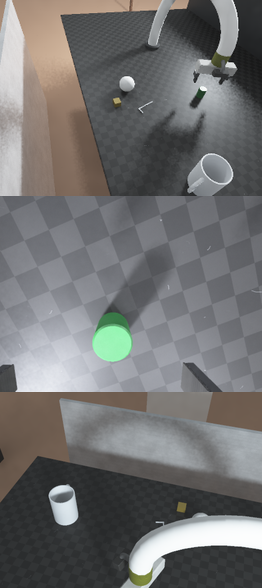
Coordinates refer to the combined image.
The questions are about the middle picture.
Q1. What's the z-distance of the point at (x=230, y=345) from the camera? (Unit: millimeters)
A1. 183 mm

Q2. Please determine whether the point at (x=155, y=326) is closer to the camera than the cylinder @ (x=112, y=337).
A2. no

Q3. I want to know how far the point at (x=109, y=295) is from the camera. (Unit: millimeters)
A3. 160 mm

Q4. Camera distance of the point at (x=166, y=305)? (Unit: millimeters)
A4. 169 mm

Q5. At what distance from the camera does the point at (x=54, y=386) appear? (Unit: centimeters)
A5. 16.2 cm

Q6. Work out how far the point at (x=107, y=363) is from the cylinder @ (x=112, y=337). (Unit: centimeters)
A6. 7.0 cm

